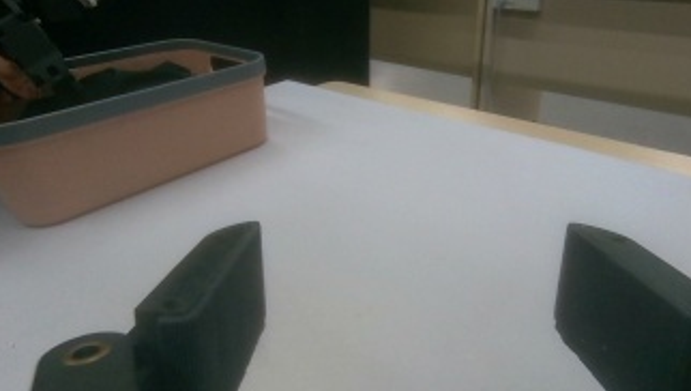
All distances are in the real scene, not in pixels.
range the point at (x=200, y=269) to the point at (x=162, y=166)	15.6 inches
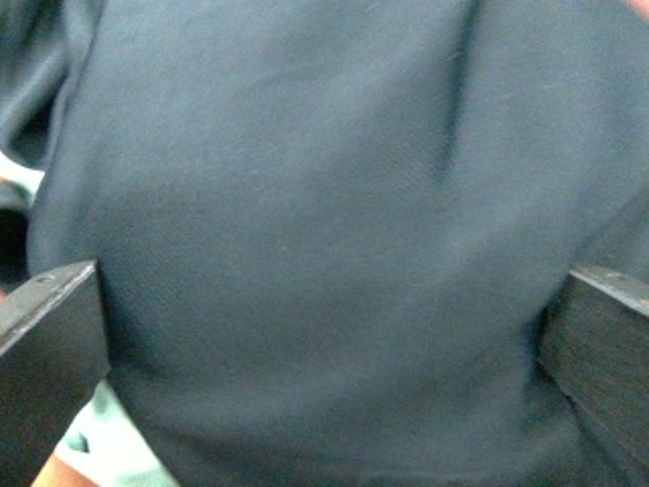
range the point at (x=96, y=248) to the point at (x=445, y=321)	2.8 inches
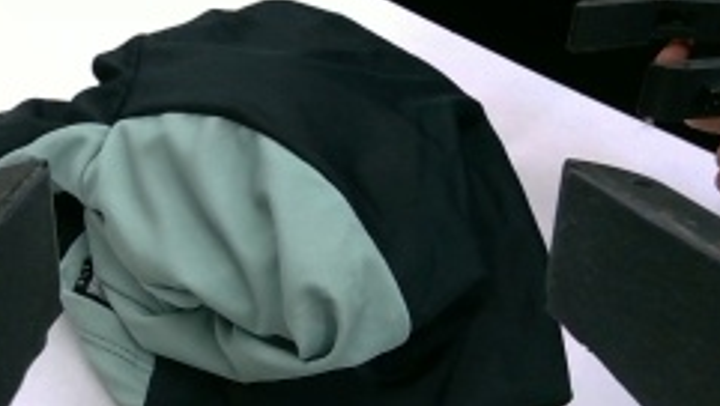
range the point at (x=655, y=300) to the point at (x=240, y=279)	5.3 inches
